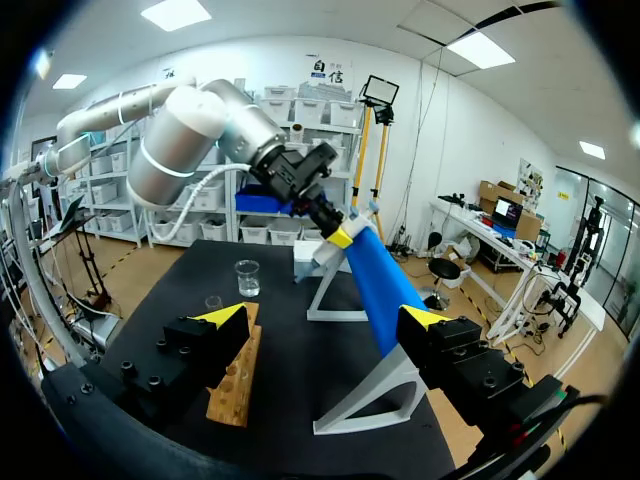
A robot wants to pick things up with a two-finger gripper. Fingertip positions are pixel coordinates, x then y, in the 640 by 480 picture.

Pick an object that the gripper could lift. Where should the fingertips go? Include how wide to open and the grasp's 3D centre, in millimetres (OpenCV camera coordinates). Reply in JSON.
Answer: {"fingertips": [[232, 276], [263, 274]], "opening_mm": 84, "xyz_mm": [-204, 113, 530]}

